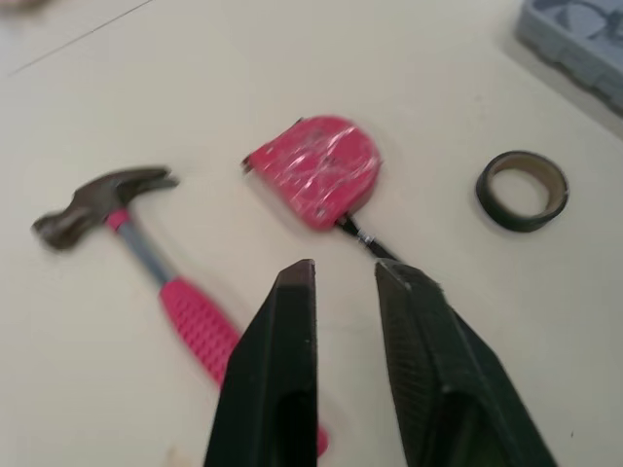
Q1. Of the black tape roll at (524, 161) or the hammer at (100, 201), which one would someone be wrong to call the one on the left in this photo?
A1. the black tape roll

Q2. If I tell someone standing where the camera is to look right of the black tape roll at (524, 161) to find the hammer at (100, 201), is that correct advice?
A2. no

